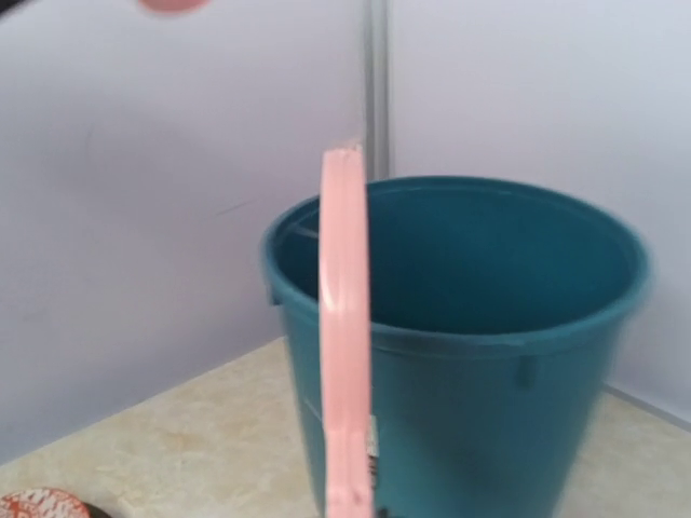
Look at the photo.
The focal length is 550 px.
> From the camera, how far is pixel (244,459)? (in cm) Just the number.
54.1
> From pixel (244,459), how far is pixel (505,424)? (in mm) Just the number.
346
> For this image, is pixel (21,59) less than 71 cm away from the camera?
Yep.
